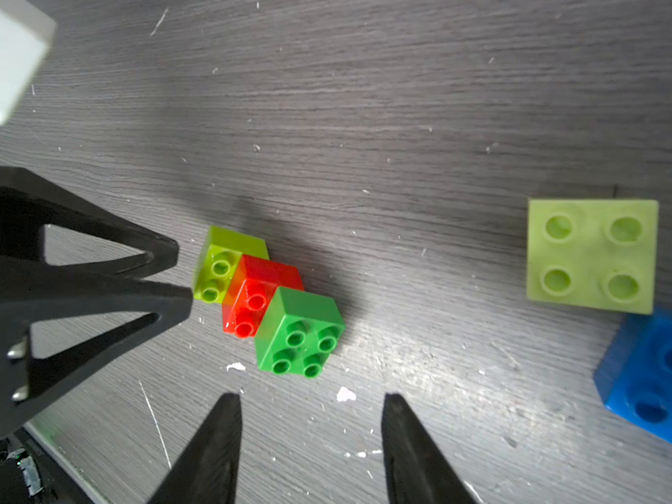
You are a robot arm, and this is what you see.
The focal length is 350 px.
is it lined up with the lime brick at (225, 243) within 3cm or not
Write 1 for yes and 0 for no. 0
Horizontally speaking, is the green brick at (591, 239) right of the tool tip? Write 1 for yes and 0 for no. 1
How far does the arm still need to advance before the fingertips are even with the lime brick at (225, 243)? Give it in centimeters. 8.4cm
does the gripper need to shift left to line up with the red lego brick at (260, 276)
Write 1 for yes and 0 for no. 1
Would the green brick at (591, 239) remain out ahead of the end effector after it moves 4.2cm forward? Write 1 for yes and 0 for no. 0
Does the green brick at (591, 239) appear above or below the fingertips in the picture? above
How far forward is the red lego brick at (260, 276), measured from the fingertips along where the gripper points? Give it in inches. 2.7in
